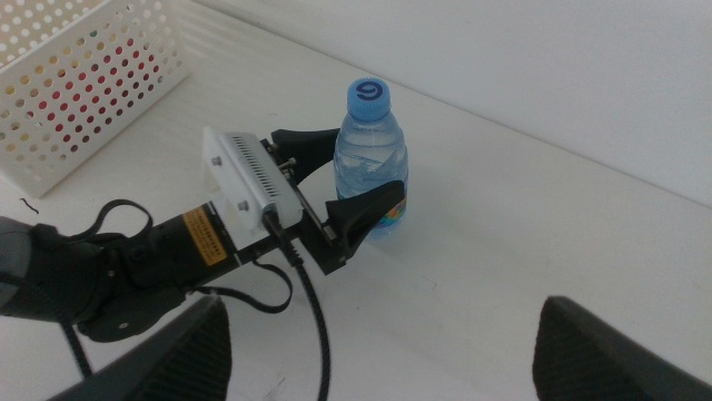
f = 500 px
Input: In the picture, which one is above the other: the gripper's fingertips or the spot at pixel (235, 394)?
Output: The gripper's fingertips.
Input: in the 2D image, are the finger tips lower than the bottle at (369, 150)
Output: Yes.
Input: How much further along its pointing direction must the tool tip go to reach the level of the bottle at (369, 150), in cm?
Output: About 27.7 centimetres.
